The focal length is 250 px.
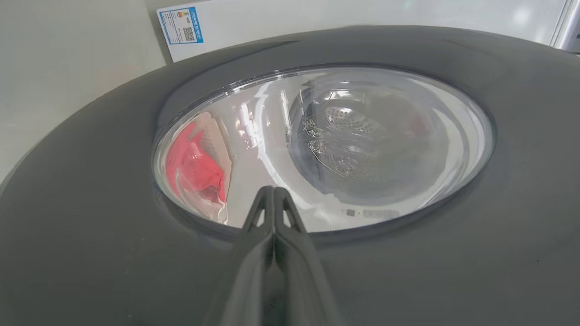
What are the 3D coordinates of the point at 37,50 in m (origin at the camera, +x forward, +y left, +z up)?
(0.377, 0.411, 0.186)

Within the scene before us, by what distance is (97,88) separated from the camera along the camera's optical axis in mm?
464

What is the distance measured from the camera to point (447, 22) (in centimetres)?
35.6

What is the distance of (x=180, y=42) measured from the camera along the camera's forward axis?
1.503 feet

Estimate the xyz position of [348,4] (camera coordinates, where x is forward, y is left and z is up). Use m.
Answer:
(0.363, -0.085, 0.226)

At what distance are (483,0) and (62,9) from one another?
0.655m

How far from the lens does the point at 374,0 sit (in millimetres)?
354

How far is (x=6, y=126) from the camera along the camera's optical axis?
1.114 feet

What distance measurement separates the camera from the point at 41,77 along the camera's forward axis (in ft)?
1.253

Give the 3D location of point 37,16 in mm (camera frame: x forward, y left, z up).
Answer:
(375, 413, 242)

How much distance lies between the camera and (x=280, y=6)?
37.9 cm

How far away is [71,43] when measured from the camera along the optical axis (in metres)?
0.424

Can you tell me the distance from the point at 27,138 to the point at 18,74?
0.099 metres

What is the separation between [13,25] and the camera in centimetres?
34.6
